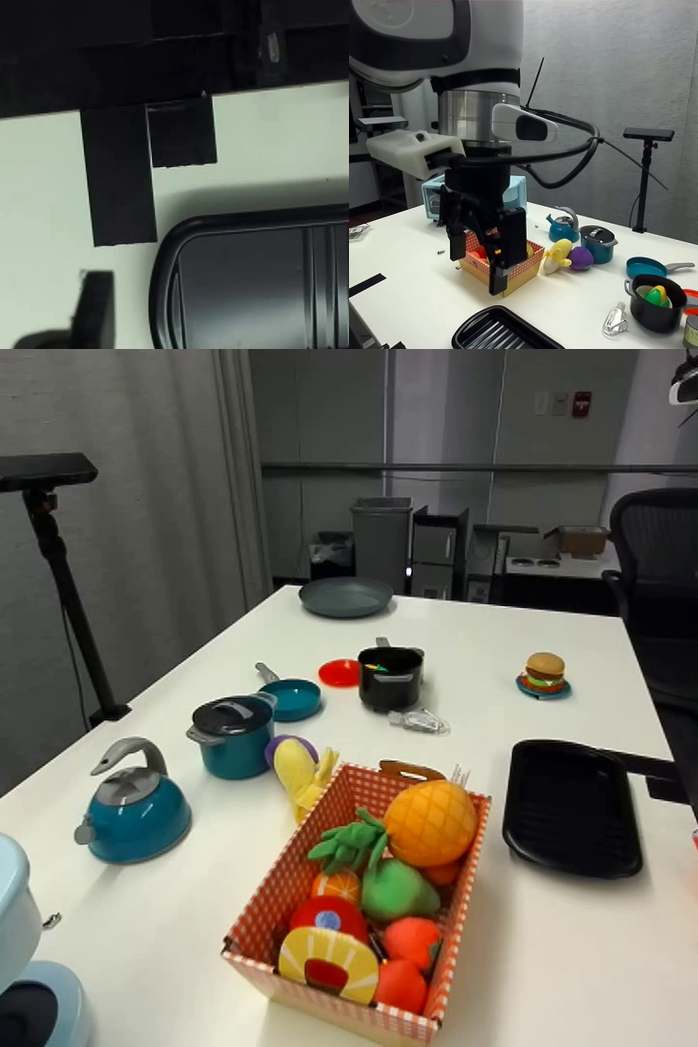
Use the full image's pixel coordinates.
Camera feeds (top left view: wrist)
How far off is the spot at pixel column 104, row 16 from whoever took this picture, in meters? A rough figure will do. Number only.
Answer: 0.44
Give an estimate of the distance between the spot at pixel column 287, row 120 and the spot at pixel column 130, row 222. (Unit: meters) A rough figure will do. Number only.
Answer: 0.14
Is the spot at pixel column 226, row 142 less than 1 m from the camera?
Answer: yes
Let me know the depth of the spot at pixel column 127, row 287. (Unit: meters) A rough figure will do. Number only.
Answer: 0.48
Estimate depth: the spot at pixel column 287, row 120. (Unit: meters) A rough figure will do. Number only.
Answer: 0.47
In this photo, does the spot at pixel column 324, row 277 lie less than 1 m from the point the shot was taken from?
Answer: yes
